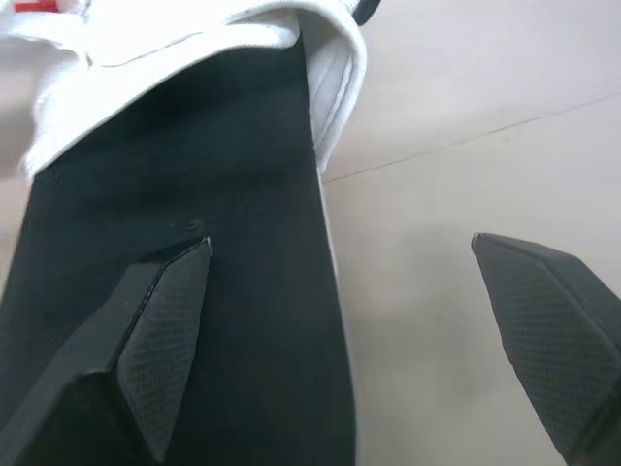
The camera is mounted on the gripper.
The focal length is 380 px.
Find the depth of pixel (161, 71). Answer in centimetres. 9.8
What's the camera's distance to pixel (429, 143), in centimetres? 16.2
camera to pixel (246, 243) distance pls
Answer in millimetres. 100
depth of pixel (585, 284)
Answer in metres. 0.066
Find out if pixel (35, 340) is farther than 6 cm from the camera Yes
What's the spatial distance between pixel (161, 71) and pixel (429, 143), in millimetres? 109
